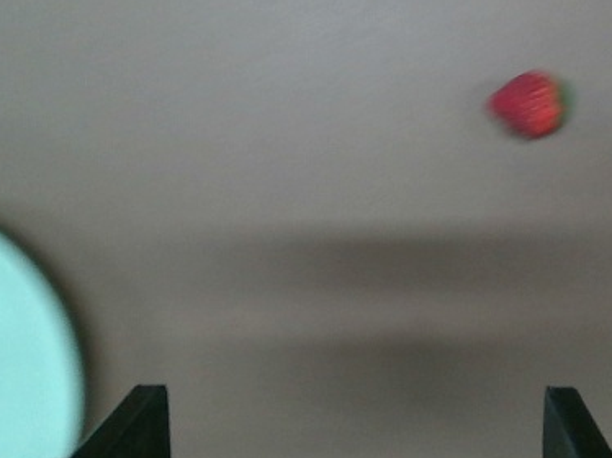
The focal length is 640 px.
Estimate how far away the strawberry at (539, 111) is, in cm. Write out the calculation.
Actual span: about 3.4 cm
Edge pixels: (509, 80), (557, 129)
Span in pixels = sqrt((557 - 509)^2 + (129 - 80)^2) = 69 px
Depth = focal length * actual span / span in pixels = 640 * 3.4 / 69 = 31.5 cm
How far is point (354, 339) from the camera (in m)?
0.333
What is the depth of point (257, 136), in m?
0.325
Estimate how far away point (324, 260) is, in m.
0.330
